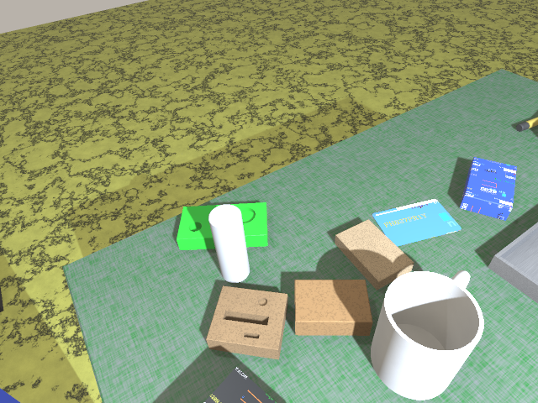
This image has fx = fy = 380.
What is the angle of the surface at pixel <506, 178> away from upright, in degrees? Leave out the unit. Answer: 90
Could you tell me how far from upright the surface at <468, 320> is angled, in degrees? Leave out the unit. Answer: 0
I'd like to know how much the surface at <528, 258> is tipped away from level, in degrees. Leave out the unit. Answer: 0
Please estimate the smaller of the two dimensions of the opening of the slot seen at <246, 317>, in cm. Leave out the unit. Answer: 0.9
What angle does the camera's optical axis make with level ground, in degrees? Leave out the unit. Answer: 43
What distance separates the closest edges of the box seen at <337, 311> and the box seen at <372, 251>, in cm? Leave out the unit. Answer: 1.5
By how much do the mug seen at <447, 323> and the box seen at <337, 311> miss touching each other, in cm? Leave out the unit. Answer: 0.4
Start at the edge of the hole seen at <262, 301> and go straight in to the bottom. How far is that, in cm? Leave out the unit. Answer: 0.3
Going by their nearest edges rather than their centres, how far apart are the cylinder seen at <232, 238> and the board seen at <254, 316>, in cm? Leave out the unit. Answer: 1.6
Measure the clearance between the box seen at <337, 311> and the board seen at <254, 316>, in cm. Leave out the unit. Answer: 0.7
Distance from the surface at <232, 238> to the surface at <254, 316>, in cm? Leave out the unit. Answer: 7.6
